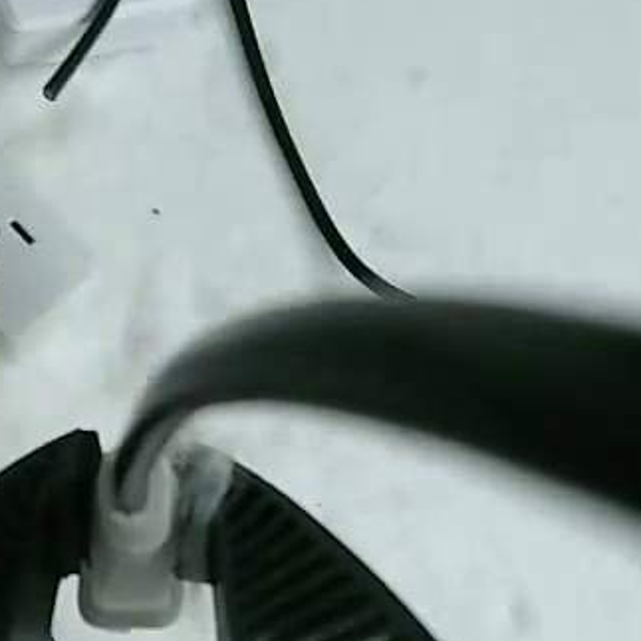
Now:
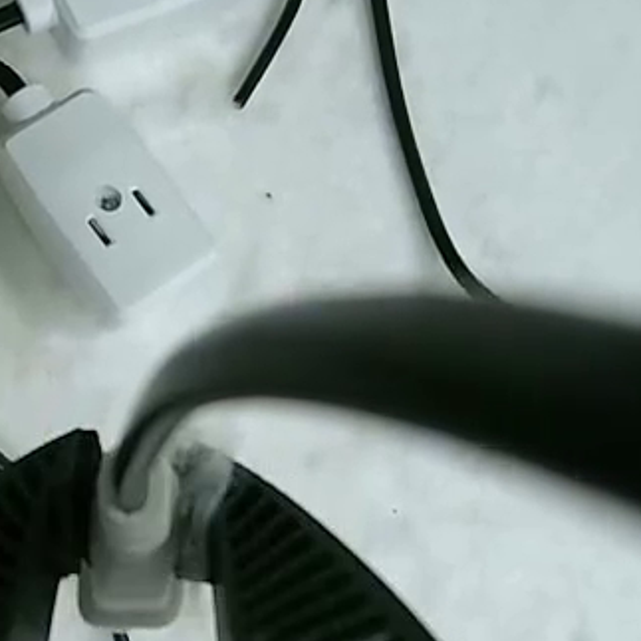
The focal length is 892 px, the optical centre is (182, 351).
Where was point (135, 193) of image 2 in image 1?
[13, 224]
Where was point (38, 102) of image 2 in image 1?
out of view
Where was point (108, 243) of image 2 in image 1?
out of view
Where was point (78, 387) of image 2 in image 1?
out of view
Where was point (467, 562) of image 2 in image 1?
[393, 544]
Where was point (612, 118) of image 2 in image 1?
[484, 99]
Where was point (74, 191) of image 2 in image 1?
out of view
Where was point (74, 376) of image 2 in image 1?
out of view
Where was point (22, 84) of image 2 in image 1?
out of view
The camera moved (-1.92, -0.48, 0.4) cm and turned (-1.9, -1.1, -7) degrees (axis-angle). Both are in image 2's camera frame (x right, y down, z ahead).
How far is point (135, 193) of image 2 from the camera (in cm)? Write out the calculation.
Same point in image 1: (13, 224)
Lens distortion: small
Without the rotation = (13, 224) rotated by (1.9, 1.1, 7) degrees = (48, 176)
Shift in x = 48 - 135 = -87 px
Pixels from centre = 48 - 182 = -134 px
Depth = (focal length · move right - pixels from centre · move ahead) / shift = (892 · (-1.92) - (-134) · 0.4) / (-87) = (-1712.64 - (-53.6)) / (-87) = -1659.04 / (-87) = 19.1 cm
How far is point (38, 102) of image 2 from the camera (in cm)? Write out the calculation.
Same point in image 1: out of view, so can't triangulate
Depth ≈ 19.7 cm
